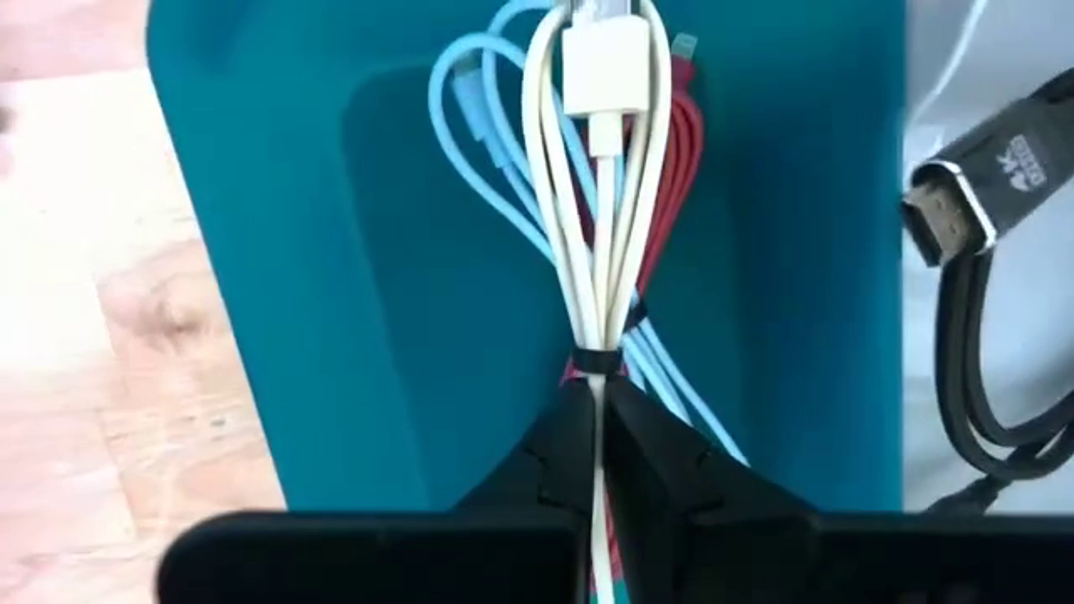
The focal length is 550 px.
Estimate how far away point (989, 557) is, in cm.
3.5
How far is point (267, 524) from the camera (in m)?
0.035
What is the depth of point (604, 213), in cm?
10.0
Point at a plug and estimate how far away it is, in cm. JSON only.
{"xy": [994, 175], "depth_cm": 11.3}
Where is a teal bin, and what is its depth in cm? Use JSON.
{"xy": [390, 291], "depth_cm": 17.0}
